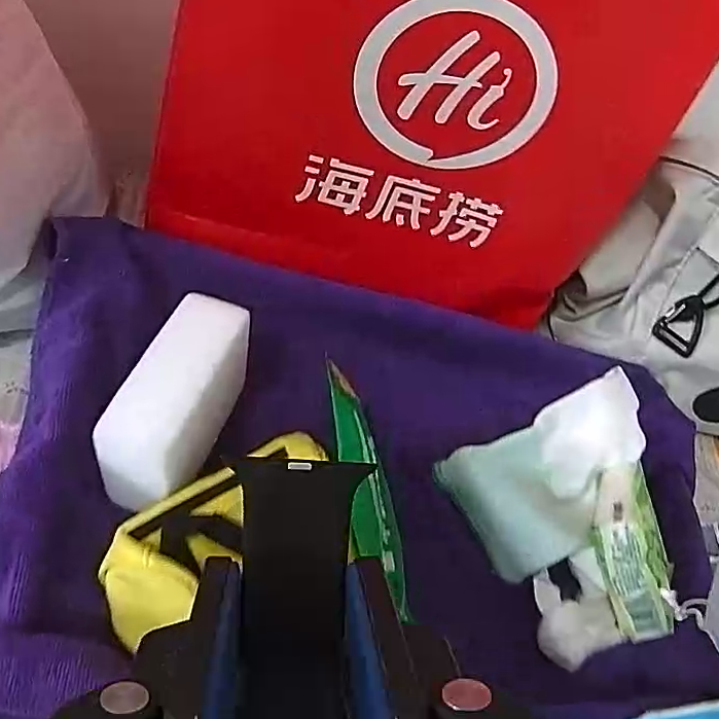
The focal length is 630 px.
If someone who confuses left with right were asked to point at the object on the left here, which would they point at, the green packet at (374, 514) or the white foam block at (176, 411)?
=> the green packet
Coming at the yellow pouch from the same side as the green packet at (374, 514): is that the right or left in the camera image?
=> right
